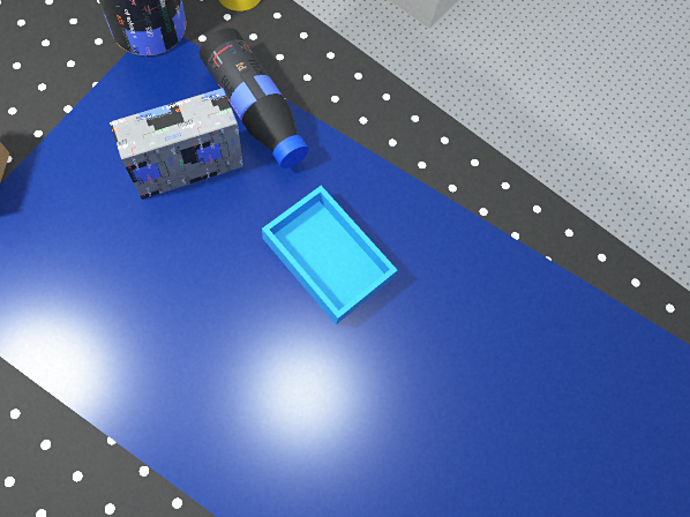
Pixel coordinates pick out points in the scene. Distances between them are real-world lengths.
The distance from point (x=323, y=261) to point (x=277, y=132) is 12.1 centimetres.
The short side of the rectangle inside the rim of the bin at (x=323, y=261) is 5.7 centimetres.
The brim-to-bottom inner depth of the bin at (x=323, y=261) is 1.9 centimetres.
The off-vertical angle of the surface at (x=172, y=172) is 0°.
